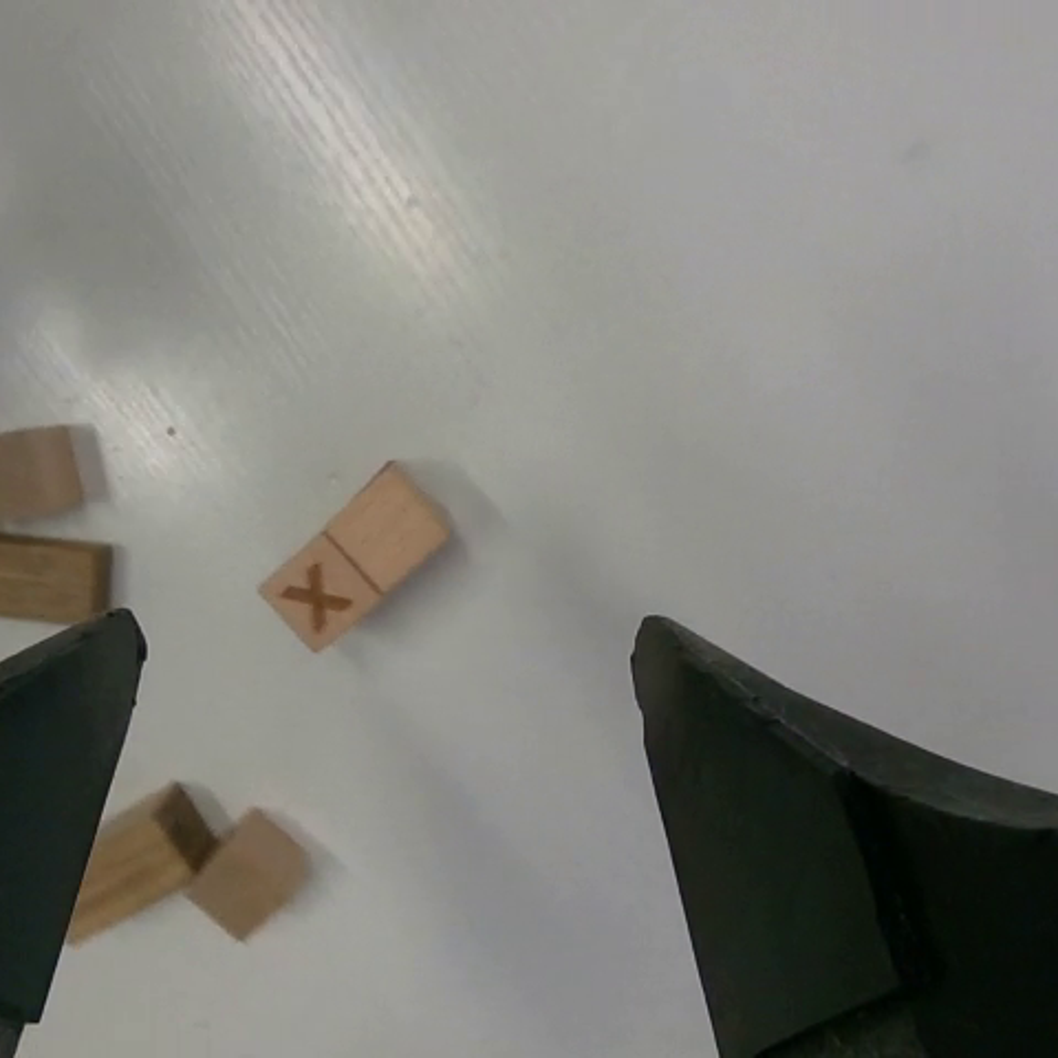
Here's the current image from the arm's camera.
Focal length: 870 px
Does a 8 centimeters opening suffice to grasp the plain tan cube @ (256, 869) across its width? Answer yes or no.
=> yes
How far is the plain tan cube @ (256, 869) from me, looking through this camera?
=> 32 centimeters
